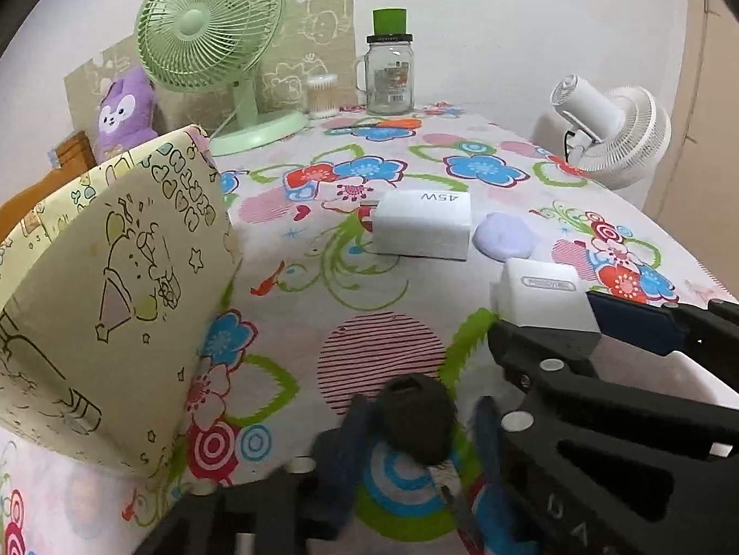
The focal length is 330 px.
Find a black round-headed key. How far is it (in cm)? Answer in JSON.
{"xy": [418, 424], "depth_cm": 11.8}
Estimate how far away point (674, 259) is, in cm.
20.5
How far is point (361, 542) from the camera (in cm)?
9.2
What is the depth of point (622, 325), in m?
0.123
